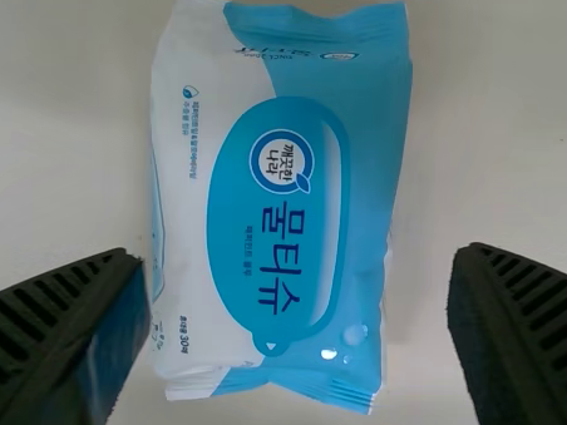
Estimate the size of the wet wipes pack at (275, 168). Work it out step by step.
Actual size ≈ 13.1 cm
Endpoints: (263, 384), (285, 6)
Size in pixels = √((285 − 263)² + (384 − 6)²) = 379 px
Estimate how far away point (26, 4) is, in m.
0.178
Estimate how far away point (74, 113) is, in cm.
18.7
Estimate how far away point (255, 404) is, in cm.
21.7
